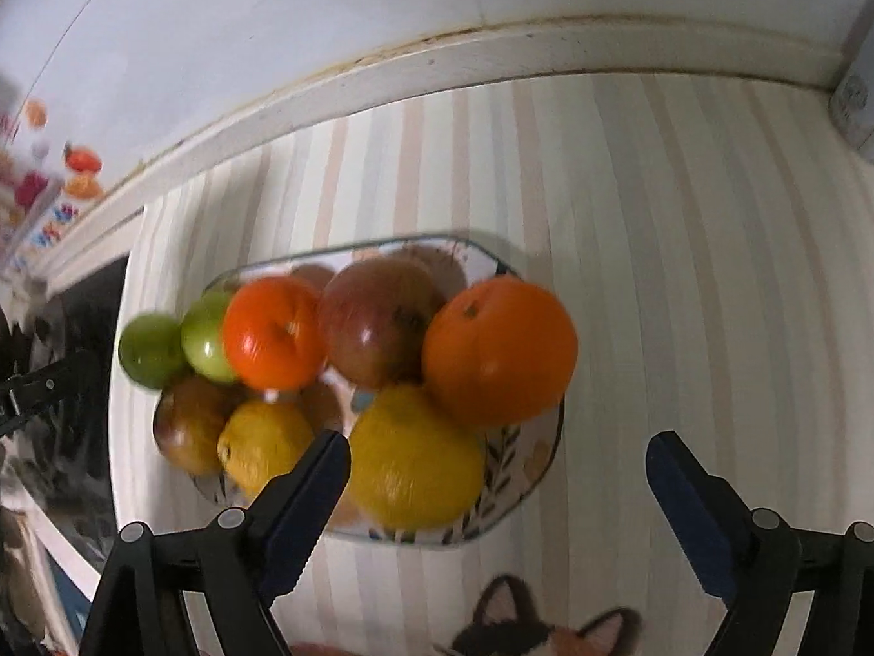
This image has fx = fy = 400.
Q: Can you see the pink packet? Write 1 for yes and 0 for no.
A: 0
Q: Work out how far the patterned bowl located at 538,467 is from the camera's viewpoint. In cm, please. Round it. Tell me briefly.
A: Maybe 17 centimetres.
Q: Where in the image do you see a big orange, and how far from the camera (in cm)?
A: 499,351, 14 centimetres
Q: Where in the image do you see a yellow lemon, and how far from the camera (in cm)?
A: 412,458, 14 centimetres
